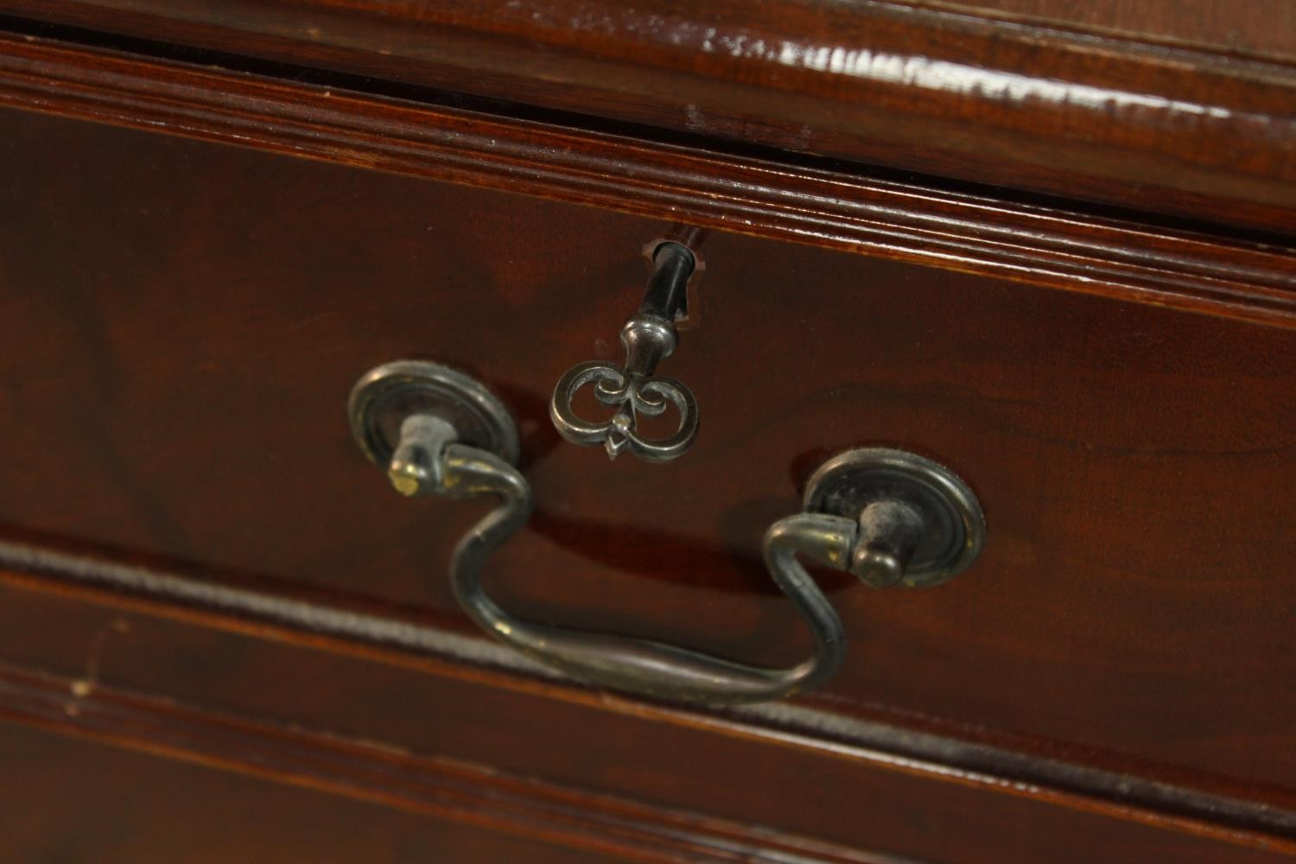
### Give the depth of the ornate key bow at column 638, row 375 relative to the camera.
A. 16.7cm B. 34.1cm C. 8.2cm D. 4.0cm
B.

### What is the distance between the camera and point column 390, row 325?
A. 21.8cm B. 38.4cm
B.

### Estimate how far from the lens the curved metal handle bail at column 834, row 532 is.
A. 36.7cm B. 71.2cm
A.

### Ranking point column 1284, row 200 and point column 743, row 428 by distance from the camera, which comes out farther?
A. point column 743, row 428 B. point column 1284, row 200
A.

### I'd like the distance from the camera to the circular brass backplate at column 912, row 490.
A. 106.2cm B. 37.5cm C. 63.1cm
B.

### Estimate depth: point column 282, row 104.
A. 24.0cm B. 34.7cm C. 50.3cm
B.

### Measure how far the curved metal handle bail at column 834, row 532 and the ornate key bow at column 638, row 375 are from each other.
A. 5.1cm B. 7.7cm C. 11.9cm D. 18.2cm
A.

